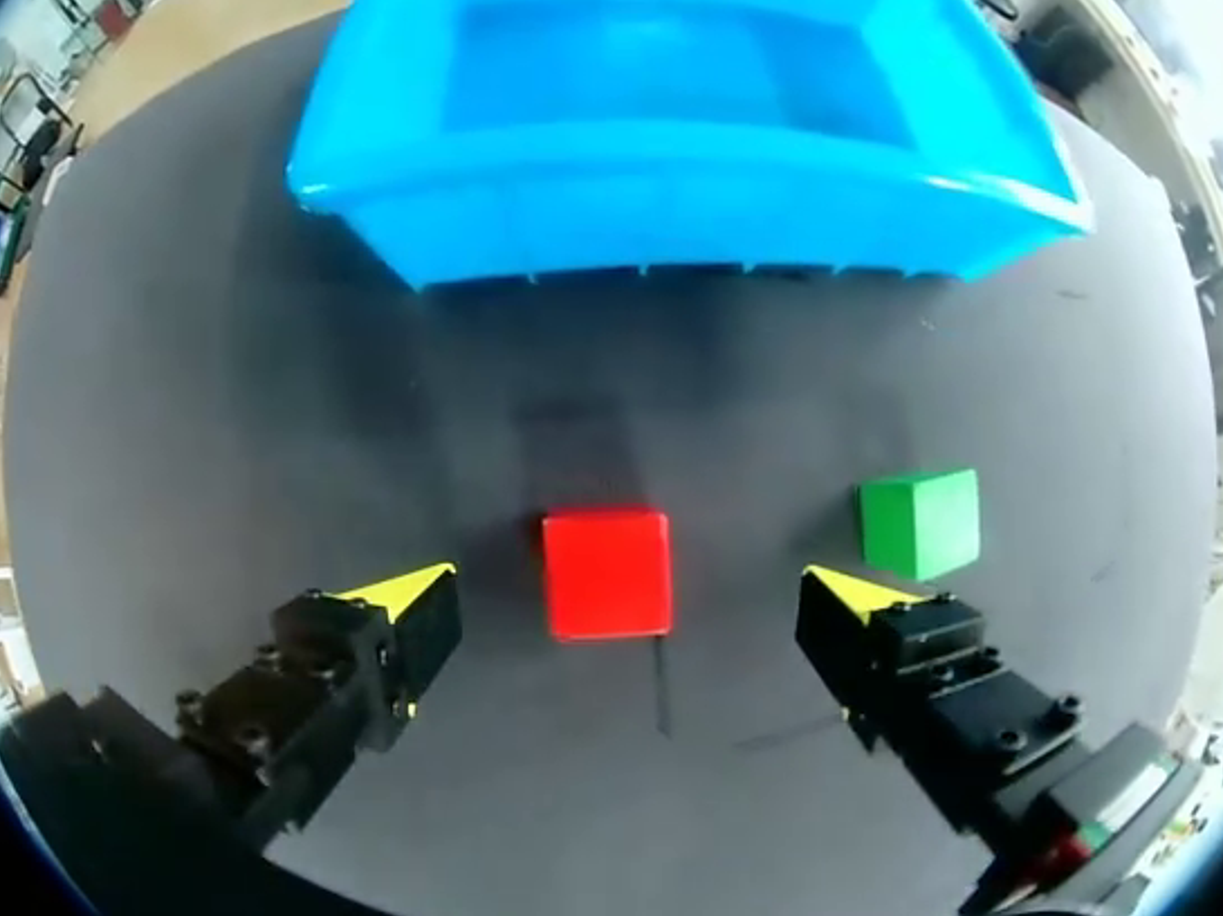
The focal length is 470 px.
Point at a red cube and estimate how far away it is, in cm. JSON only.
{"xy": [609, 557], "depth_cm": 10.4}
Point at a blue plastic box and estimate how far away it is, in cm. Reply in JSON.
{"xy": [589, 70], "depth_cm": 15.1}
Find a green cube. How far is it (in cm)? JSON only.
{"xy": [923, 515], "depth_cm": 11.3}
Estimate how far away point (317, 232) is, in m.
0.139
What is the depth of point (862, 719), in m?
0.060
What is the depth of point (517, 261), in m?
0.127
